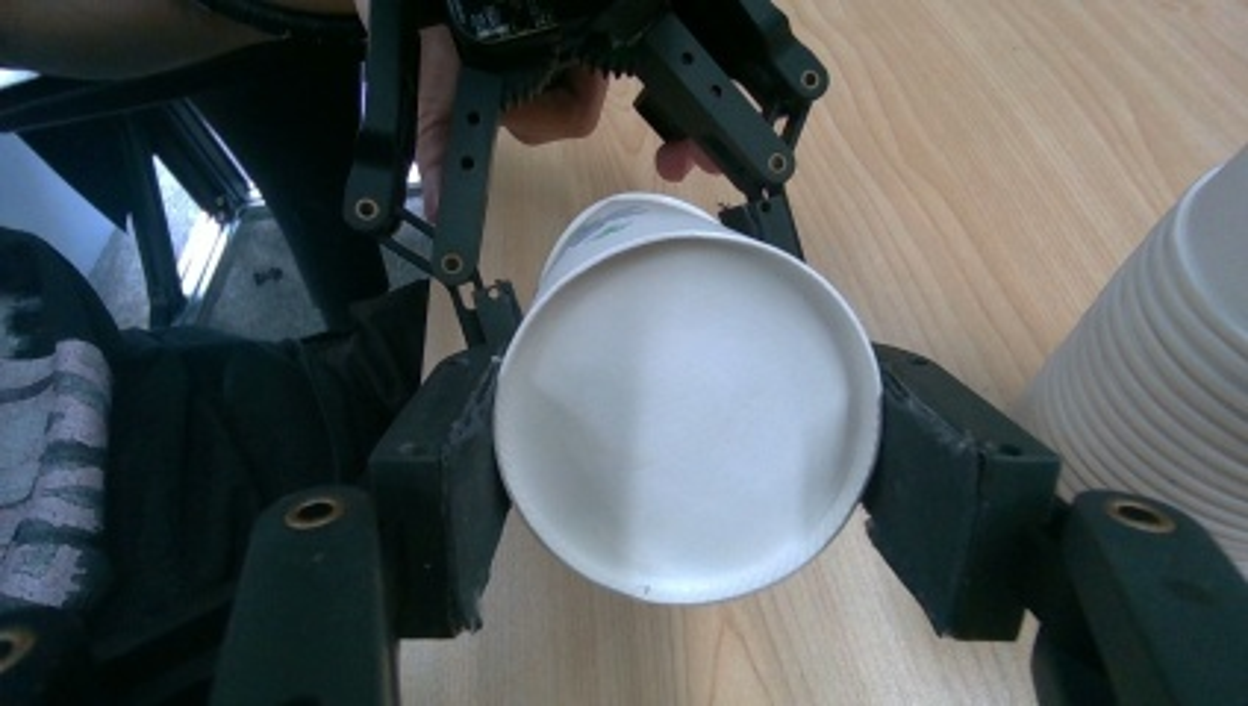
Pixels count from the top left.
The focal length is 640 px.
- Would you mind estimating how wide the white paper cup at [687, 404] is? Report lengths in millimeters. Reply in plain English.
- About 51 mm across.
